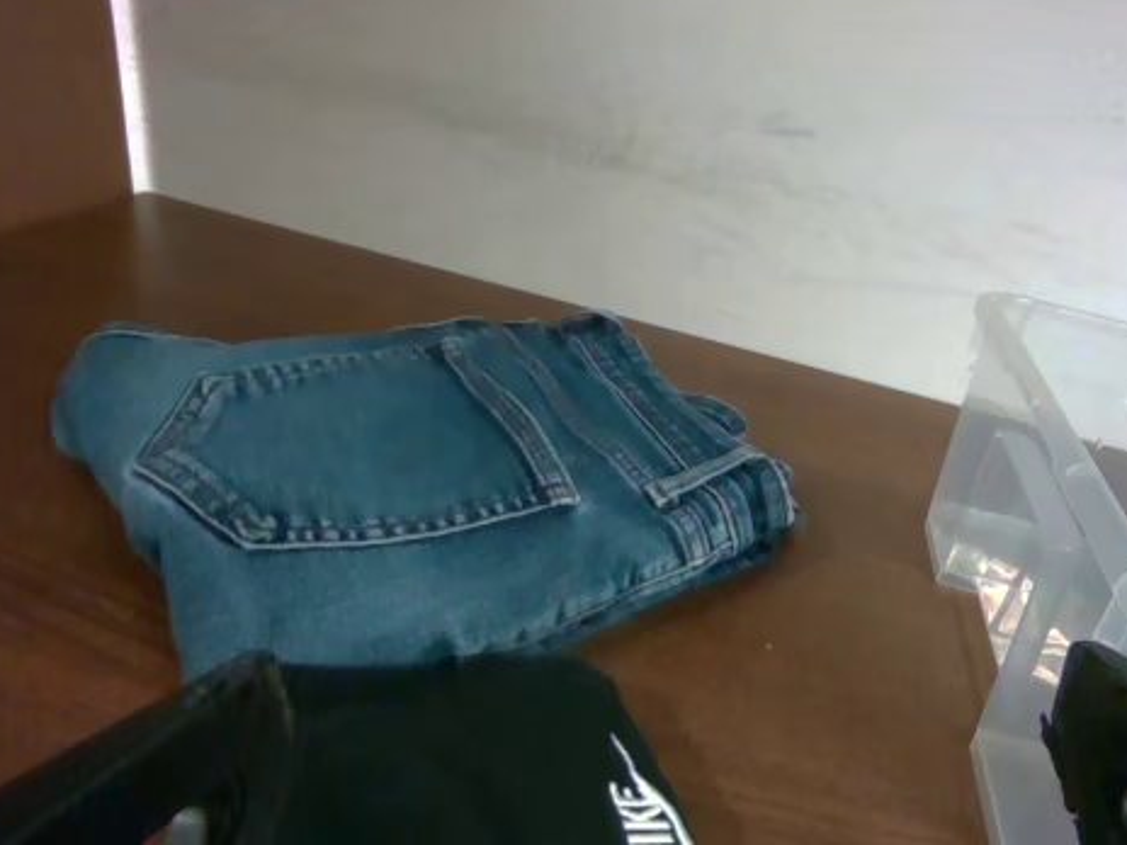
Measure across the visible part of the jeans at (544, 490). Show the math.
Physical span ≈ 26.6 cm
Edge pixels: (109, 500), (786, 485)
Apparent span = sqrt((786 - 109)^2 + (500 - 485)^2) = 677 px
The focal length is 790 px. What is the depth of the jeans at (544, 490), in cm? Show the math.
Distance from the camera = focal length * physical span / apparent span = 790 * 26.6 / 677 = 31.0 cm
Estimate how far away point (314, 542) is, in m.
0.274
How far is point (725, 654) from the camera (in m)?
0.343
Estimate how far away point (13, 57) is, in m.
0.541
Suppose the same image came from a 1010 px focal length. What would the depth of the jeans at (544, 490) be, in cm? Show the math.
Distance from the camera = focal length * physical span / apparent span = 1010 * 26.6 / 677 = 39.7 cm
